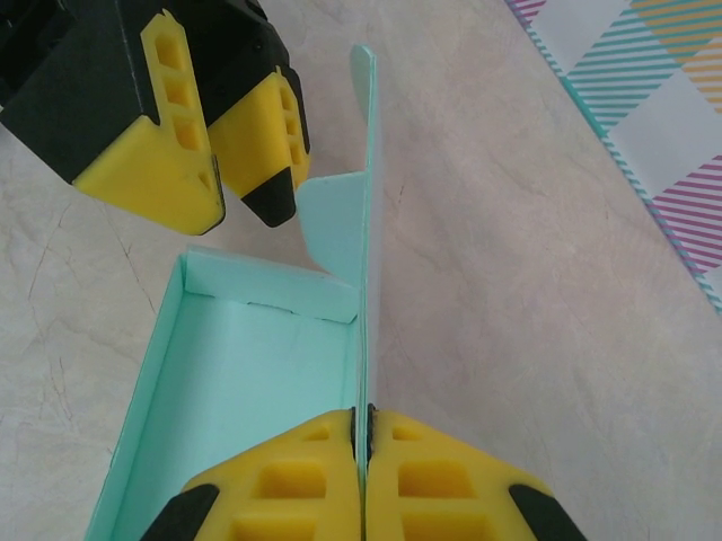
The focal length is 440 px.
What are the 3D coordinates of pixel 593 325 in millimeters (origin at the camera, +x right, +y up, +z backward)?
(182, -41, -337)

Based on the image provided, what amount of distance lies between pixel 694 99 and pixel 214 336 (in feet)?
1.51

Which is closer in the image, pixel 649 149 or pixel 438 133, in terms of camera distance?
pixel 438 133

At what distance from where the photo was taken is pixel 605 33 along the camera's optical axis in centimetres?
46.2

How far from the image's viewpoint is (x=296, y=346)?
0.827 ft

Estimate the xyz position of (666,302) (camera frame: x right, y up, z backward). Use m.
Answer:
(0.264, -0.026, -0.374)

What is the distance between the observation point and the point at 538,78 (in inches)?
18.57

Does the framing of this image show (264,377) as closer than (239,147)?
No

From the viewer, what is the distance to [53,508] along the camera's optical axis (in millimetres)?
190

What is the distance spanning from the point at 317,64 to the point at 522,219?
0.705ft

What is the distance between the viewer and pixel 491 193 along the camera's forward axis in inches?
14.42

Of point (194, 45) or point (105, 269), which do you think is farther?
point (105, 269)

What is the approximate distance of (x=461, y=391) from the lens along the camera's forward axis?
27.7cm

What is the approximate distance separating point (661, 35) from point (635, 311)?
0.27 metres

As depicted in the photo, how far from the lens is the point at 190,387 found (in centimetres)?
22.6

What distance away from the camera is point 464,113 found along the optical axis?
40.4 cm

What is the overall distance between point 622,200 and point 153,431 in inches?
17.06
